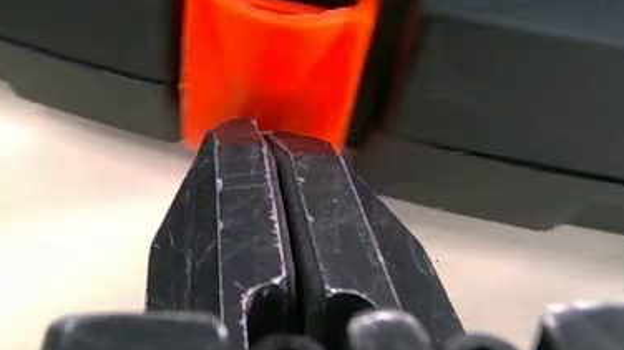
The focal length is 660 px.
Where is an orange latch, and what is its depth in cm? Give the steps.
Location: (277, 62)
Opposite edges: (182, 46), (360, 80)
Size in pixels = √((360 − 182)² + (80 − 46)²) = 181 px
Physical size ≈ 2.8 cm
Distance = focal length × physical size / size in pixels = 660 × 2.8 / 181 = 10.2 cm
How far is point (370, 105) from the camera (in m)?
0.109
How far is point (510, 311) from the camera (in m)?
0.118
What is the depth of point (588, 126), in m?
0.096
